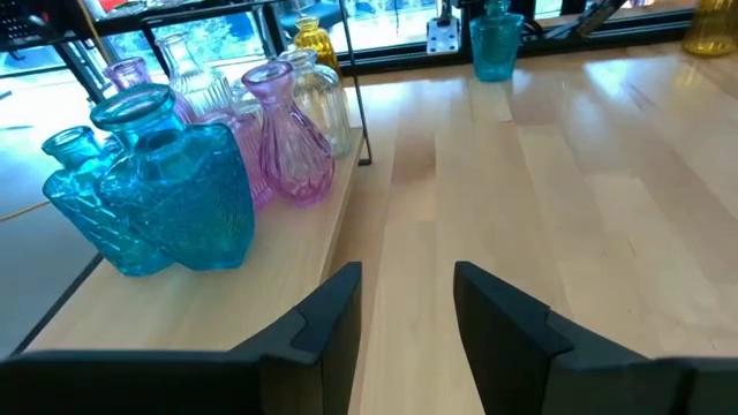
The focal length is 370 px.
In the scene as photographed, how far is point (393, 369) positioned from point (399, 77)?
47.7 centimetres

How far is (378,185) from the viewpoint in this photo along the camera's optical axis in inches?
15.68

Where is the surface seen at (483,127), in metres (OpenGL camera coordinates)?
(0.135, 0.102, -0.452)

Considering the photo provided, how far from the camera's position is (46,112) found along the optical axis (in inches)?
126.38

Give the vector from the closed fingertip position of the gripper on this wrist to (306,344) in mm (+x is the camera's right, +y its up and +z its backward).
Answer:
(-21, -3, 49)

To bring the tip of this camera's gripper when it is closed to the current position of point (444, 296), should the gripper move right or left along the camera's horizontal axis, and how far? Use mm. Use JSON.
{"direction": "right", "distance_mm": 45}

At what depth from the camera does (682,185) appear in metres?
0.330

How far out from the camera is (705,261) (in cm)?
27.0

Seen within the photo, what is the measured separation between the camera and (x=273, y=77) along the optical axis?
0.836 feet

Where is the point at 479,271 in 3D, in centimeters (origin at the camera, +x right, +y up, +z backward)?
(2.8, -1.6, -9.8)

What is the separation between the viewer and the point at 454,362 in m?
0.244

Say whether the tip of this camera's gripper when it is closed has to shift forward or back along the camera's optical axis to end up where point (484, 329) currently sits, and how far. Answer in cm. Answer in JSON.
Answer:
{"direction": "back", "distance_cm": 2.7}

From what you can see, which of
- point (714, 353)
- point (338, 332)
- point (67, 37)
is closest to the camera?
point (338, 332)

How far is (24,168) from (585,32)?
128.85 inches

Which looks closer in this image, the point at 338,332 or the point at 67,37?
the point at 338,332

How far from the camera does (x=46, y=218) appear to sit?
201.4cm

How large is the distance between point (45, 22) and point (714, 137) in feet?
7.982

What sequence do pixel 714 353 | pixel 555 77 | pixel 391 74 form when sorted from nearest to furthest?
pixel 714 353
pixel 555 77
pixel 391 74

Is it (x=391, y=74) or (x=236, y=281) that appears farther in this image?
(x=391, y=74)

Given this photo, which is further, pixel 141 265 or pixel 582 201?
pixel 582 201

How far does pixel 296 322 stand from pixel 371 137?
1.386 ft

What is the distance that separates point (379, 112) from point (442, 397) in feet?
1.276

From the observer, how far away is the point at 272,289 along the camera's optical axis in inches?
10.09

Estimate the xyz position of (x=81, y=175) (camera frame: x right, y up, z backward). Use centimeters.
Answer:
(-19.0, 2.4, -24.1)

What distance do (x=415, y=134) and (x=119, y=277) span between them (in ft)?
1.114

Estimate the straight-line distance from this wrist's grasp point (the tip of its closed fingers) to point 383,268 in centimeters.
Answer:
20.6

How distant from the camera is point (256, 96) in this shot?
0.261 metres
